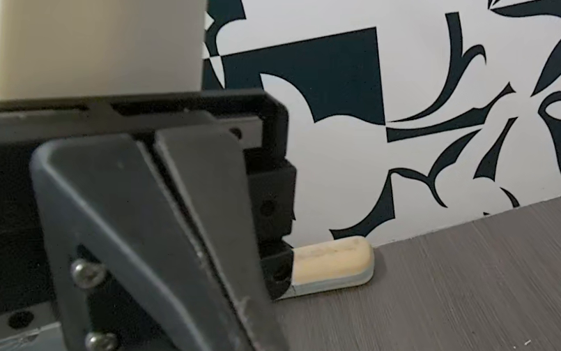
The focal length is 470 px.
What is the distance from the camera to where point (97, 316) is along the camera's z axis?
5.00 inches

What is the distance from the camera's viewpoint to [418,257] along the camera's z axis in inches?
26.62

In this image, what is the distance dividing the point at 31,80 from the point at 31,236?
0.04m

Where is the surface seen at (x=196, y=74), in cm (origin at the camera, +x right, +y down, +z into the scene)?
(-2.2, -2.7, 15.4)

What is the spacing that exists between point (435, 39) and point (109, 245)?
0.64 m

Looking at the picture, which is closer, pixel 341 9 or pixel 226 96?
pixel 226 96

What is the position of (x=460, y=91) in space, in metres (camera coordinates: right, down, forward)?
(0.277, -0.123, 0.697)

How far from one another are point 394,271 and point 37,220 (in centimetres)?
59.3

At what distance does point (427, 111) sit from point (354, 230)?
225mm

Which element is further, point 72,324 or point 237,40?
point 237,40

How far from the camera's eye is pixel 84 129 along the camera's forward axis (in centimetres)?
12.7

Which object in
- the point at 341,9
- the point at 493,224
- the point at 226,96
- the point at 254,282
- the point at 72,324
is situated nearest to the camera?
the point at 254,282

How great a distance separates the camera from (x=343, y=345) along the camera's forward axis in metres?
0.58

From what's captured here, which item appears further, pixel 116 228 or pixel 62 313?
pixel 62 313

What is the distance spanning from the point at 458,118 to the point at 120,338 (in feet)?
2.23

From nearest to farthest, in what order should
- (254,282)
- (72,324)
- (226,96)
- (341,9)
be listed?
(254,282)
(72,324)
(226,96)
(341,9)

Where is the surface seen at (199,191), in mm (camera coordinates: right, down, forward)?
(-17, 4, 118)

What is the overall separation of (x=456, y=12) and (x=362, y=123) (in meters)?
0.20

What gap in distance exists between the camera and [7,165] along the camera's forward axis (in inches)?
4.66

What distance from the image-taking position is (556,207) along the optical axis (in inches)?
27.11

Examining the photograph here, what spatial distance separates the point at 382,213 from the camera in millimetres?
783

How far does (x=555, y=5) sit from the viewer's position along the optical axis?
645mm

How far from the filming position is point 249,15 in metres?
0.64
